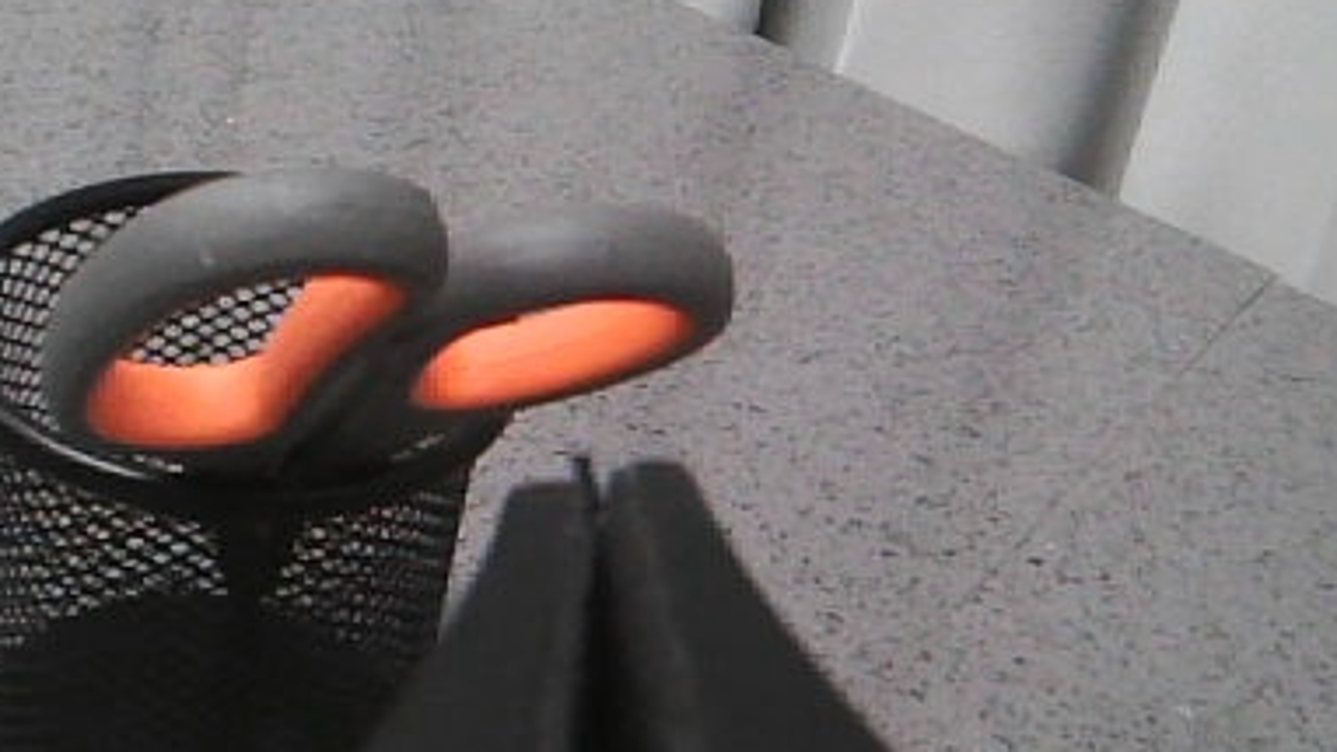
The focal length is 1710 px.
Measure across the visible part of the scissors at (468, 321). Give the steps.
True size ≈ 7.5 cm
Opposite edges: (50, 321), (722, 321)
Apparent size = 722 − 50 = 672 px
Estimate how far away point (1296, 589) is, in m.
0.427
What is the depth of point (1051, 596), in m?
0.404
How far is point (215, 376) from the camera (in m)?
0.218
